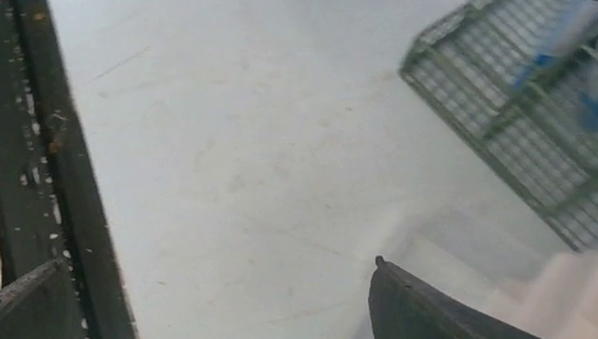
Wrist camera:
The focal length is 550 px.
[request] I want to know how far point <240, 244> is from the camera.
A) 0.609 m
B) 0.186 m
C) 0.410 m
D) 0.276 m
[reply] C)
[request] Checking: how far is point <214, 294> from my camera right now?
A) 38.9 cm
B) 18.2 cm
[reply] A)
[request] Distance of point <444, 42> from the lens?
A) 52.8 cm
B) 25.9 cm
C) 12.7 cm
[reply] A)
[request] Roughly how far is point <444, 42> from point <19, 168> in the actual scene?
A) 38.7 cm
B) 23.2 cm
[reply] A)
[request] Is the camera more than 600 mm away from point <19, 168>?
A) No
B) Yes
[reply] A)
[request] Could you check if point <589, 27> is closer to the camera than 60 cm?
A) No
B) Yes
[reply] B)
